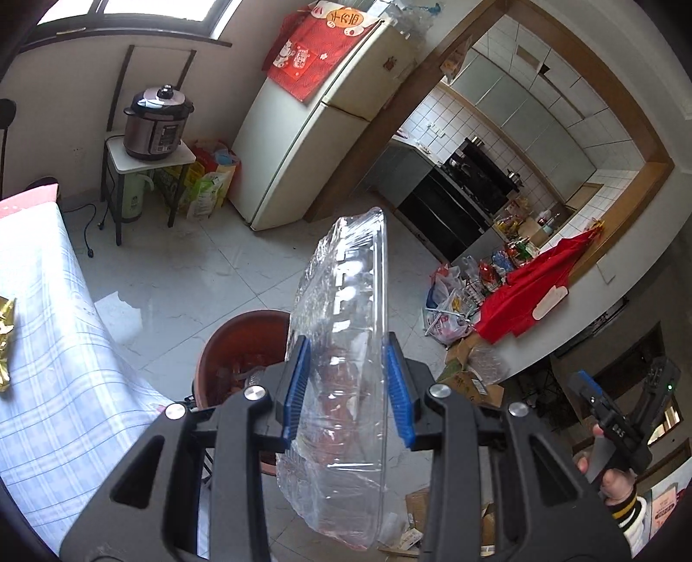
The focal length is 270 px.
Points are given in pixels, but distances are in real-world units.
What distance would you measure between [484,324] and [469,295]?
2.226ft

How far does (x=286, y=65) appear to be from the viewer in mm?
996

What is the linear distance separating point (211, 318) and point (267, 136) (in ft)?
3.12

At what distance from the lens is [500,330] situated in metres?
1.48

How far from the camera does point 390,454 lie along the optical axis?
3.636 ft

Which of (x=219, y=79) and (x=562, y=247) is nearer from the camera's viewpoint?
(x=219, y=79)

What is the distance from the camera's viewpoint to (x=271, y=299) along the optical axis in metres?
1.31

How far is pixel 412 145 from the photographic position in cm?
251.7

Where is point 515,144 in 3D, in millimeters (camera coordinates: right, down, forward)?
(1908, -1507, 2284)

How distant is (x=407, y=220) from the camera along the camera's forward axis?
3021 millimetres

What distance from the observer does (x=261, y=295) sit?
128.2 cm

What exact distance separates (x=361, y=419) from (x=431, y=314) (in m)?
2.01

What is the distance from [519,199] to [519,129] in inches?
33.72

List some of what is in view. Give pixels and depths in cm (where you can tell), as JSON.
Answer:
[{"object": "clear plastic tray", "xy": [346, 346]}, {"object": "table", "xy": [52, 346]}, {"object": "bin", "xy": [242, 346], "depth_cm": 40.9}, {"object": "gold wrapper", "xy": [3, 342]}]

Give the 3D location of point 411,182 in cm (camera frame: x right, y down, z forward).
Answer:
(73.4, -108.2, 283.2)

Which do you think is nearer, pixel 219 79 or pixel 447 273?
pixel 219 79

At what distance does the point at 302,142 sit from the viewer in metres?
1.14

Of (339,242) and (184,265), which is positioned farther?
(184,265)
